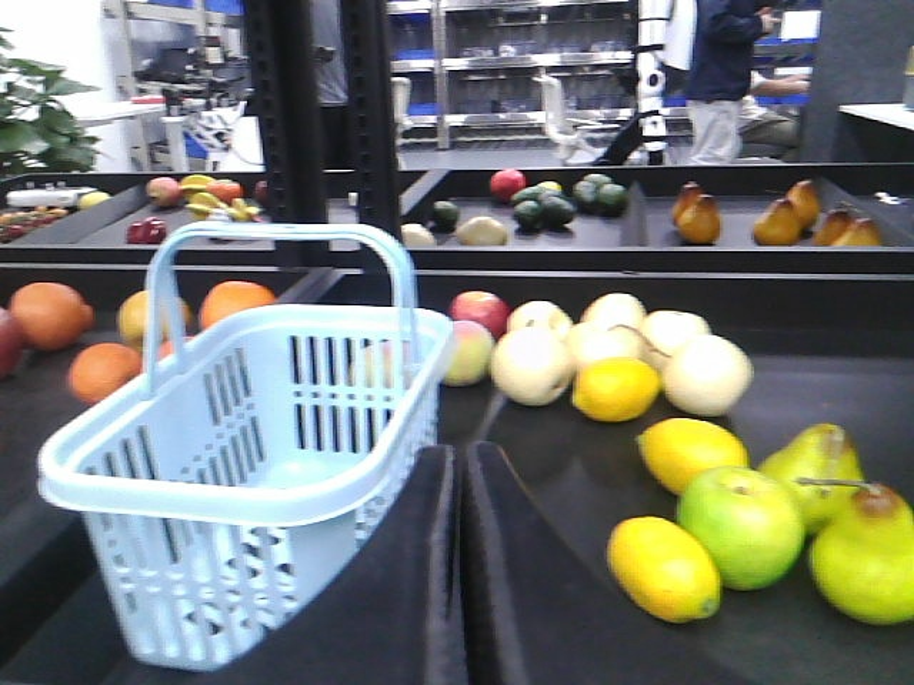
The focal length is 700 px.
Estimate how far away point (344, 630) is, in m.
0.066
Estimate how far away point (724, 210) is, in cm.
149.9
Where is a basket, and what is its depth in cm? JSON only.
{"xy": [254, 474], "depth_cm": 62.0}
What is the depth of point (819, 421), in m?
0.700
